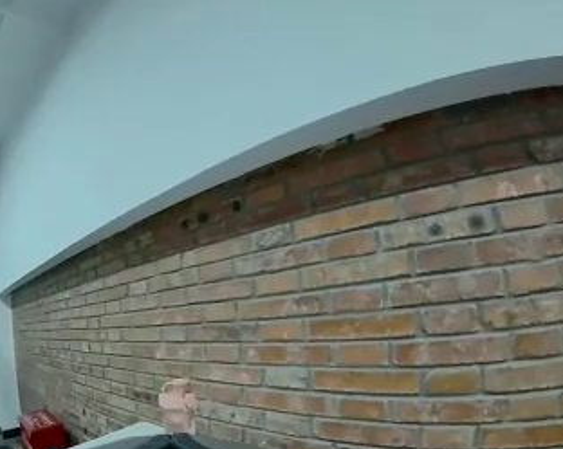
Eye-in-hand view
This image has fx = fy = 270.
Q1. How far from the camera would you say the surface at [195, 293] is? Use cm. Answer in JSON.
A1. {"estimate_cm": 80.9}

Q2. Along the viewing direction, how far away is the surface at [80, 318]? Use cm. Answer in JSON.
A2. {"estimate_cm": 108.5}

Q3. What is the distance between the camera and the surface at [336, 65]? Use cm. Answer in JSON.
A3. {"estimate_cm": 61.9}

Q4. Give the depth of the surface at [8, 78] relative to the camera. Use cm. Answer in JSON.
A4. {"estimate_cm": 155.7}

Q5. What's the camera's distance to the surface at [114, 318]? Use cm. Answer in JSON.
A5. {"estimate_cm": 96.0}

